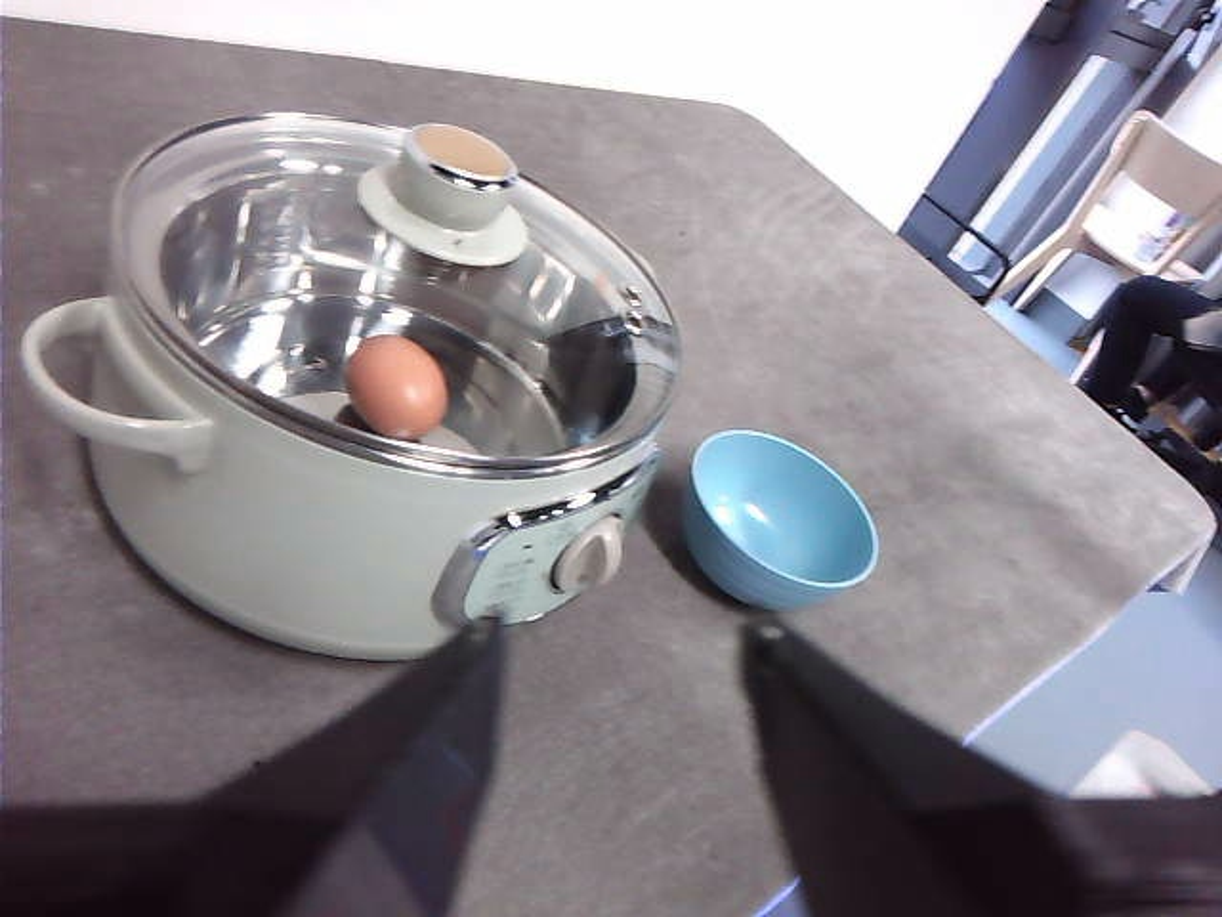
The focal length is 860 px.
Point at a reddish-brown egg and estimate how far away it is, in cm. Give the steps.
Location: (398, 384)
Opposite edges: (348, 388), (447, 388)
Apparent size = 447 − 348 = 99 px
True size ≈ 4.4 cm
Depth = focal length × true size / apparent size = 860 × 4.4 / 99 = 38.2 cm
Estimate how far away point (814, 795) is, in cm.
10.0
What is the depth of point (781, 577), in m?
0.45
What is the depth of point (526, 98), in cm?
90.9
